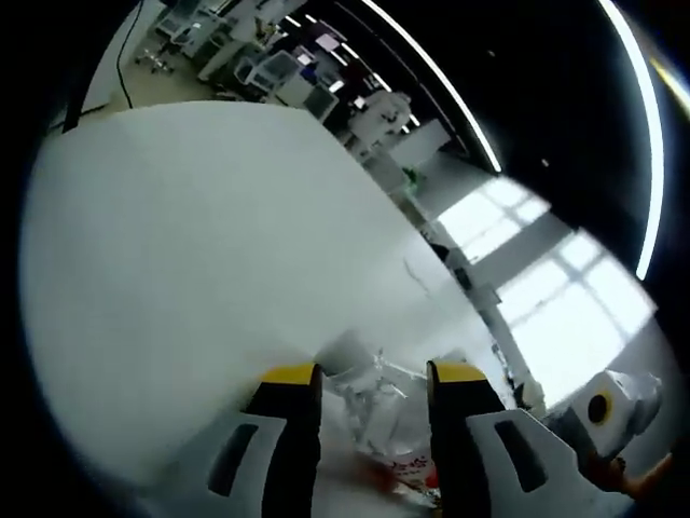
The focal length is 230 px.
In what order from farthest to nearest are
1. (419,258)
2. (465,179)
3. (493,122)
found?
(465,179) → (493,122) → (419,258)

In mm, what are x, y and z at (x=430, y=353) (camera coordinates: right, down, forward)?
(88, 123, 299)

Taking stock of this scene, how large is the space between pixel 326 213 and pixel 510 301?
2953 millimetres

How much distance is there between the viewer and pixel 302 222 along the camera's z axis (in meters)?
0.22

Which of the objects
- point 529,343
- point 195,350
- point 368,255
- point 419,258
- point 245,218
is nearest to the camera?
point 195,350

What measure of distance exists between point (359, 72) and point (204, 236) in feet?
10.71

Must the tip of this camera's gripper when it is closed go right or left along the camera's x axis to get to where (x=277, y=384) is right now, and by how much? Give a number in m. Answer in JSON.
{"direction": "left", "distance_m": 0.035}

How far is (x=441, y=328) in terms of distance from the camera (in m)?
0.42

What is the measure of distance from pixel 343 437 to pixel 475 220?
4254 mm

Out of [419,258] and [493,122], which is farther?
[493,122]

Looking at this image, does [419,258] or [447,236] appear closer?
[419,258]

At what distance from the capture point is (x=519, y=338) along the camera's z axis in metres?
2.15

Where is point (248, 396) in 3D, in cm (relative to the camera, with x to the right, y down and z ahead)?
(-5.6, 6.0, 8.3)

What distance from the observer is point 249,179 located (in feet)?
0.60

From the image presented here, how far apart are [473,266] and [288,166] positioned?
136.13 inches

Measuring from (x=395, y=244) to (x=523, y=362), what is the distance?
2423 mm

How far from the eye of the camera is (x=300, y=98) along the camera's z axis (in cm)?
371.4

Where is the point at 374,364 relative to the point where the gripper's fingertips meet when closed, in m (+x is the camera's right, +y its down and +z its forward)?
(0.008, 0.032, 0.057)

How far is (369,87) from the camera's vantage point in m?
2.38

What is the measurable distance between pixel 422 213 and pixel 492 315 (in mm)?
1770

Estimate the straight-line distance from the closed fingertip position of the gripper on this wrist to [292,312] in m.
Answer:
0.05

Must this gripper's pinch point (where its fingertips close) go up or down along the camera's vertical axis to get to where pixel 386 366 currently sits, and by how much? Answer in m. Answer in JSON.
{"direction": "down", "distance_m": 0.040}

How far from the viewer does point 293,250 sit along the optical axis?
183 mm

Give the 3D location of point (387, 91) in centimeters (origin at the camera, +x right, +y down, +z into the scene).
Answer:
(21.1, -191.9, 197.7)

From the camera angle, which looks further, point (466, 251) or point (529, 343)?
point (466, 251)

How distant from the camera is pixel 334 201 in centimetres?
34.3

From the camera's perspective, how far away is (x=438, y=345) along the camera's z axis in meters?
0.34
